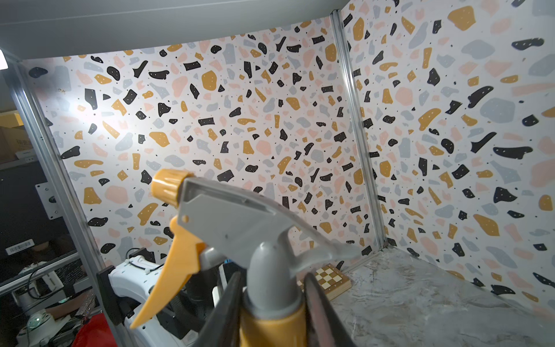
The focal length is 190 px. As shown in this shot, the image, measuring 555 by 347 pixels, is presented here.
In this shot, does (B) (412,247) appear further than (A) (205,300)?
Yes

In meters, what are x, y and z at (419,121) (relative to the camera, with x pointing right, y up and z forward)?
(0.463, 0.150, 0.616)

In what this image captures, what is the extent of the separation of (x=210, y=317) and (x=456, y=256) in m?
0.851

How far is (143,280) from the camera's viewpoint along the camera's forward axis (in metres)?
0.305

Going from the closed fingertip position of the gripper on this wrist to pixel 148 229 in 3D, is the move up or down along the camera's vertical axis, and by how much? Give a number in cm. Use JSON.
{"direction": "down", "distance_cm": 12.3}

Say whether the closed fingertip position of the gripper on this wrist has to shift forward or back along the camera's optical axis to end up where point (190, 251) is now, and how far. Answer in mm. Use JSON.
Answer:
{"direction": "forward", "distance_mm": 36}

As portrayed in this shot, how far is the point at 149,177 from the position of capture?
0.636 meters

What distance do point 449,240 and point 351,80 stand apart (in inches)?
25.05

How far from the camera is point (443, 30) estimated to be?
1.651 ft

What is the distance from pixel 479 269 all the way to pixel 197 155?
939 millimetres

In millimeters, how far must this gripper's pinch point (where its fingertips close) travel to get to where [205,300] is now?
183

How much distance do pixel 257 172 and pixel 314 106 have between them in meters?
0.345

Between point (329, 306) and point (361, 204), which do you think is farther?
point (361, 204)

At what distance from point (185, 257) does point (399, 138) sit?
30.54 inches

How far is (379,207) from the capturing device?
86.8 centimetres

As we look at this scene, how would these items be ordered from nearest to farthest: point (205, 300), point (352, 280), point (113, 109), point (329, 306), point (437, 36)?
point (329, 306), point (205, 300), point (437, 36), point (113, 109), point (352, 280)

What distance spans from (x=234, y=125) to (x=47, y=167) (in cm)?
53.0

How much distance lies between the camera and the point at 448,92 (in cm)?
52.6

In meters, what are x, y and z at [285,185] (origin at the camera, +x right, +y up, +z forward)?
(0.048, -0.048, 0.777)

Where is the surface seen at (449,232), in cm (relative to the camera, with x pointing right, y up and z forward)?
(56.6, -18.0, 62.2)

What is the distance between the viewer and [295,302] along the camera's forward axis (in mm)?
80

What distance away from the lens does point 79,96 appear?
1.879 ft

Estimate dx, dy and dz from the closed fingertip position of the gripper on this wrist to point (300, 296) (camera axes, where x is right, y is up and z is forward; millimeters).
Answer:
(11, 2, -13)

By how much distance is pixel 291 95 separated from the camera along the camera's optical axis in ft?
2.530

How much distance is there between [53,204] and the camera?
63.1 centimetres

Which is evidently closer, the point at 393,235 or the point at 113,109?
the point at 113,109

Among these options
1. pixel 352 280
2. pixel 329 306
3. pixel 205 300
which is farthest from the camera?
pixel 352 280
